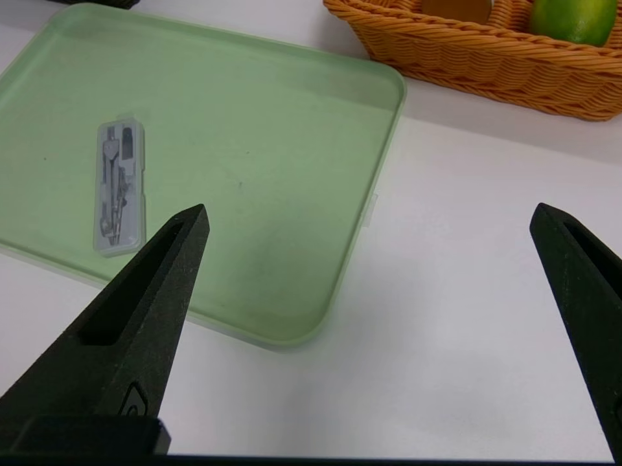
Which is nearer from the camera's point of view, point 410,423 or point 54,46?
point 410,423

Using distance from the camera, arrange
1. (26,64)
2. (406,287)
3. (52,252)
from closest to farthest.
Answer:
1. (406,287)
2. (52,252)
3. (26,64)

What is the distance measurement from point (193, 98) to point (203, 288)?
0.193 meters

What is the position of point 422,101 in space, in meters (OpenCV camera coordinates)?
(0.105, -0.123, 0.391)

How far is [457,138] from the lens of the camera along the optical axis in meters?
0.367

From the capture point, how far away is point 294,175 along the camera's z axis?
359 millimetres

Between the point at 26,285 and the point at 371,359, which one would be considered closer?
the point at 371,359

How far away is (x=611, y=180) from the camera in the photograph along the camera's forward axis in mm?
337

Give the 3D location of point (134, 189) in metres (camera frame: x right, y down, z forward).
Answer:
(-0.145, -0.035, 0.355)

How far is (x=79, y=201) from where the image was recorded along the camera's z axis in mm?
362

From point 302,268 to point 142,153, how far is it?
0.590 feet

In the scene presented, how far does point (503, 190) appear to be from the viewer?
0.340m

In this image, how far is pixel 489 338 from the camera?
0.286m

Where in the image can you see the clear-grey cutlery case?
(119, 187)

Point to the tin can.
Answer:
[457, 7]

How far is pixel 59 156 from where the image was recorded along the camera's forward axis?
386 millimetres

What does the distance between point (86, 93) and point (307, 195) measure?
250 millimetres

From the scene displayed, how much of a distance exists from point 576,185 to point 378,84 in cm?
19.5

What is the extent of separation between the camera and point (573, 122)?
0.367 metres

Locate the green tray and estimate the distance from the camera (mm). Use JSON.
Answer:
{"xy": [251, 129], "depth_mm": 385}
